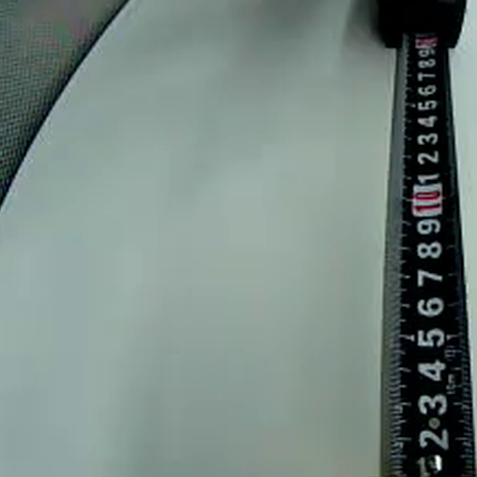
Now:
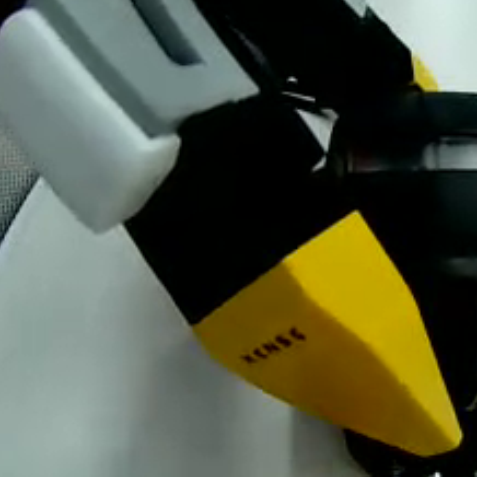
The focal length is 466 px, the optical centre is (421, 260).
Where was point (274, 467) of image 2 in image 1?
[332, 52]
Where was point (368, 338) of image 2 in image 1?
out of view
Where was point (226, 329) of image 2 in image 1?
out of view
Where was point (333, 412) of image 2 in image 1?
out of view
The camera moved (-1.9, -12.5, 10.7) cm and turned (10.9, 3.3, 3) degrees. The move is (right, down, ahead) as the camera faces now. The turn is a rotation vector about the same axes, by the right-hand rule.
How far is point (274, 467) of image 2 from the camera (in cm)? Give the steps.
Match in image 1: (332, 52)
Lens distortion: too large to triangulate
Estimated depth ≈ 12.7 cm
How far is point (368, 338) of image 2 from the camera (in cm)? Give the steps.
Match in image 1: out of view, so can't triangulate
Estimated depth ≈ 6.7 cm
